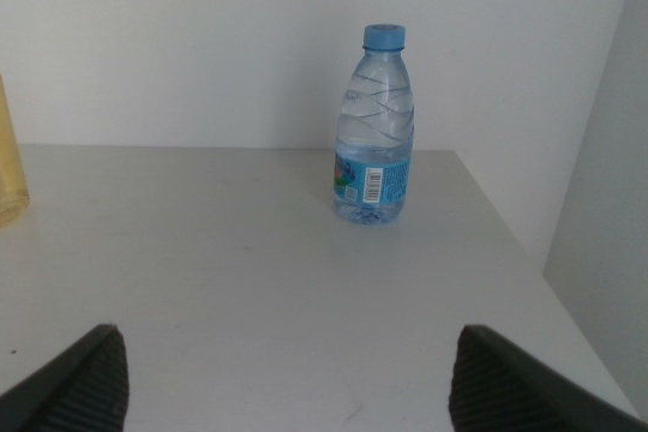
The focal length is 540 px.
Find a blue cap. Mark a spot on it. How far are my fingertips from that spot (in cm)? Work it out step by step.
Where the fingertips would meet: at (293, 360), depth ~ 11.9 cm
Blue cap: at (385, 35), depth ~ 41.6 cm
Ahead = object depth - fingertip depth = 41.6 - 11.9 = 29.7 cm
Right of the fingertips ~ 8.7 cm
Down from the fingertips ~ -16.9 cm
Straight-line distance = sqrt(ahead**2 + right**2 + down**2) = sqrt(29.7**2 + 8.7**2 + (-16.9)**2) = 35.3 cm
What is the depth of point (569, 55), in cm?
59.2
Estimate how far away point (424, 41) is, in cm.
58.7
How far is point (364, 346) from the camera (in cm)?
35.4
